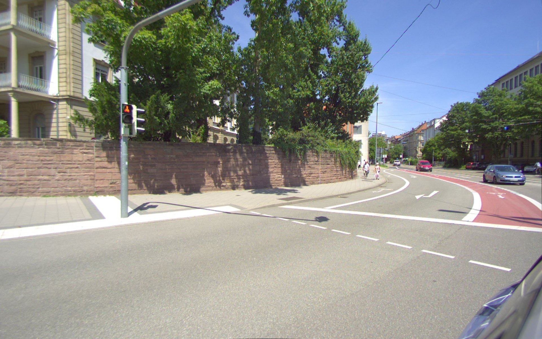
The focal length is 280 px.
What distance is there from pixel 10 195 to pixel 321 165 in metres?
16.2

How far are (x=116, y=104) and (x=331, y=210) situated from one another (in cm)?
908

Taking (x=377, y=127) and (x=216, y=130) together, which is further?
(x=216, y=130)

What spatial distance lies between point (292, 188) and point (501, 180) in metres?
16.8

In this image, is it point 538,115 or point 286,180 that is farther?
point 538,115

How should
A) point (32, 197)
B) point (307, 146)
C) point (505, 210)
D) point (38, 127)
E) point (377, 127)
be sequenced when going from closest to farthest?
point (505, 210) → point (32, 197) → point (307, 146) → point (38, 127) → point (377, 127)

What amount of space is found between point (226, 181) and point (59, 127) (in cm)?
1730

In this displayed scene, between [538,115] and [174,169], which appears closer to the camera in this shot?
[174,169]

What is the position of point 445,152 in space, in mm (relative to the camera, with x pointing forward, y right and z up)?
(79893, 50833, 3841)

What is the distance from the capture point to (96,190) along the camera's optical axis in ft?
39.3

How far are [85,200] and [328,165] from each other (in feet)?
48.5

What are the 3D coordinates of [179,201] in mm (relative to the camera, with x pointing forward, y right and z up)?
(10762, -3384, -1306)

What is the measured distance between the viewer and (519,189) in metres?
15.7

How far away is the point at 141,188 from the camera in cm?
1263

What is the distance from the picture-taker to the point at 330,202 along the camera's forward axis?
11320mm

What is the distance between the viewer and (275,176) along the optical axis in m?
16.3

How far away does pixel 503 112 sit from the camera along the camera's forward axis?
163 ft

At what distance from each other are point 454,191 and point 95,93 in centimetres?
1840

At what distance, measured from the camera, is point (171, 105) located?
12.0 metres

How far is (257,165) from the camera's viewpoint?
15.5 meters

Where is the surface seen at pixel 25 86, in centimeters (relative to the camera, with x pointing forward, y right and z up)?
(2255, -1950, 620)

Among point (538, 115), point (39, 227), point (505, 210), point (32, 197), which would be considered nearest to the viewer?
point (39, 227)

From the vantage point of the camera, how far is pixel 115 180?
12.2m
